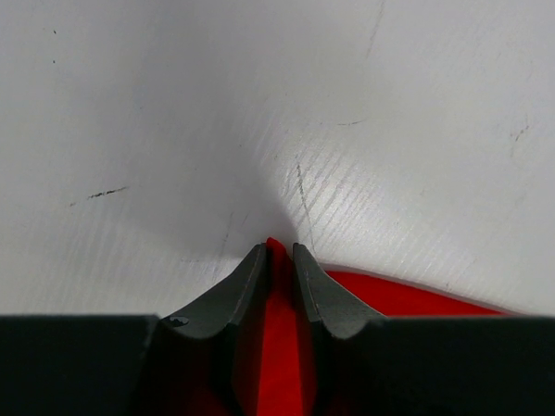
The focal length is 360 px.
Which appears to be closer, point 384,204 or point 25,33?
point 25,33

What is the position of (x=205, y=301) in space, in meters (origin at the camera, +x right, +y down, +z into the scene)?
(-0.018, 0.022, 0.086)

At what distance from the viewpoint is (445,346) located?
0.100 ft

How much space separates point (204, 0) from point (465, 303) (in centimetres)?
16.6

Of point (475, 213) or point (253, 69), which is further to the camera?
point (475, 213)

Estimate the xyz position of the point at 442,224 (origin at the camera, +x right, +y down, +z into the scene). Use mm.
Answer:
(69, 7, 150)

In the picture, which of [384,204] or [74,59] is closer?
[74,59]

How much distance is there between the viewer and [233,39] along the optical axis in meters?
0.119

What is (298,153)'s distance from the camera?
0.135m

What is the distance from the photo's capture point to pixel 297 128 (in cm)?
13.2

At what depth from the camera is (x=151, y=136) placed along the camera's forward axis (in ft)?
0.422

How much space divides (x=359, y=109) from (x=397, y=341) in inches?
4.41

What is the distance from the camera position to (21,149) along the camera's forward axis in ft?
0.415

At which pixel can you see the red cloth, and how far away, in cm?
(279, 352), 16.7 cm

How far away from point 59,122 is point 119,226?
1.66 inches

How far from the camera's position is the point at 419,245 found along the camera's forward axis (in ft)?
0.503

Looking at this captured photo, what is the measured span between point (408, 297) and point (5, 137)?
170 mm

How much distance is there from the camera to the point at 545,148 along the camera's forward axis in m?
0.139
